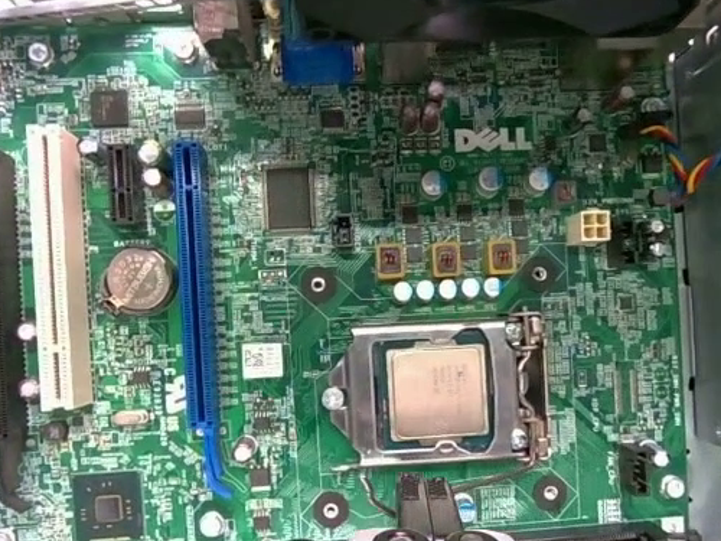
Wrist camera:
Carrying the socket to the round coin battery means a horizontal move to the left in the frame.
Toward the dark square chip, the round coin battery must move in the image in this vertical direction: down.
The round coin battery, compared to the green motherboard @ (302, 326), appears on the left side in the image.
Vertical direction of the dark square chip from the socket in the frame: down
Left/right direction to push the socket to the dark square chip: left.
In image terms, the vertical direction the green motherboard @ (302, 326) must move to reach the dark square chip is down.
